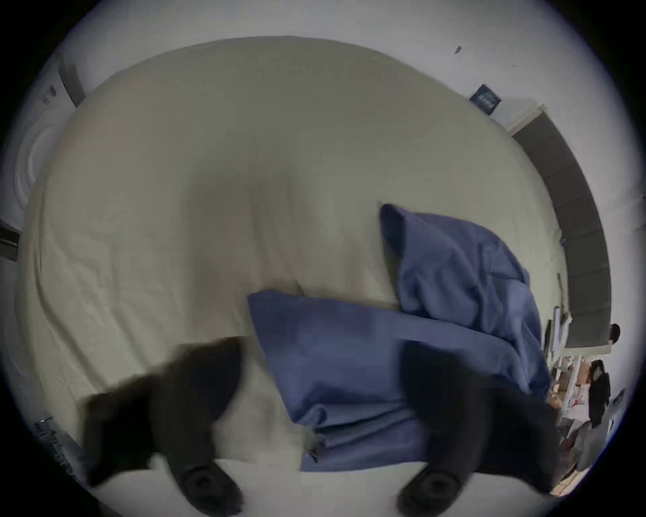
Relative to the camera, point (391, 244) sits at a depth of 0.173 m.
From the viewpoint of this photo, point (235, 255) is 0.141 m away.
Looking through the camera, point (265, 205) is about 0.154 m away.
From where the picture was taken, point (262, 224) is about 0.151 m away.
